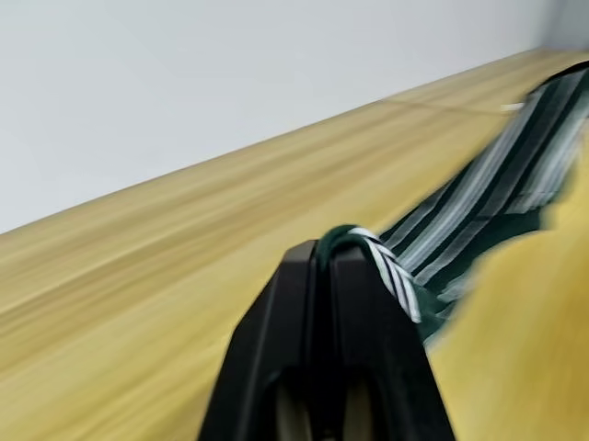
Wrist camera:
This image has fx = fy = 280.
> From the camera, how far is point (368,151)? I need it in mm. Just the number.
638
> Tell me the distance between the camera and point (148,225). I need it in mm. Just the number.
469
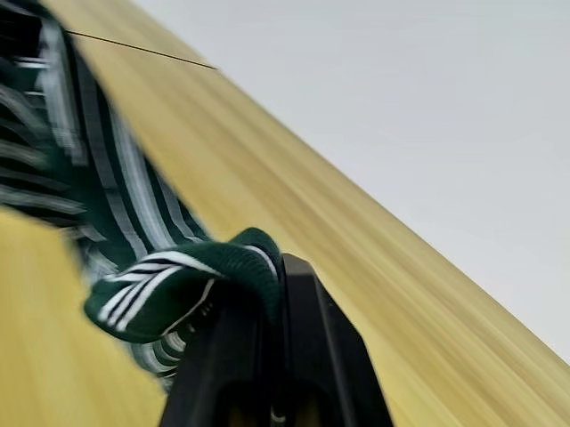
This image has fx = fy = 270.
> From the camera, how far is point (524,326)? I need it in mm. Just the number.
470
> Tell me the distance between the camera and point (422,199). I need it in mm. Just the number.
499
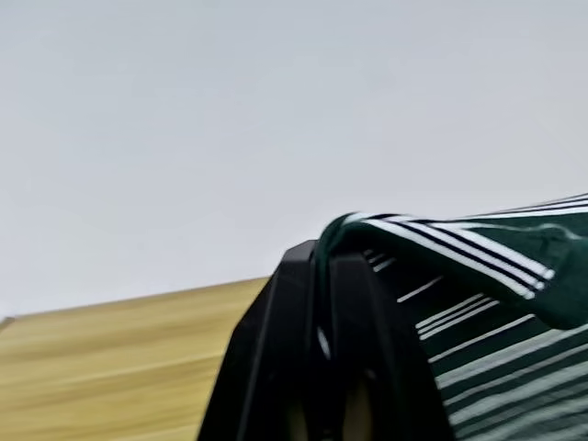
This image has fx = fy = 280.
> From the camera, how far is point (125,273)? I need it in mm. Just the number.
541
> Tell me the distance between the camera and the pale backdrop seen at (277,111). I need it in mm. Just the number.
458
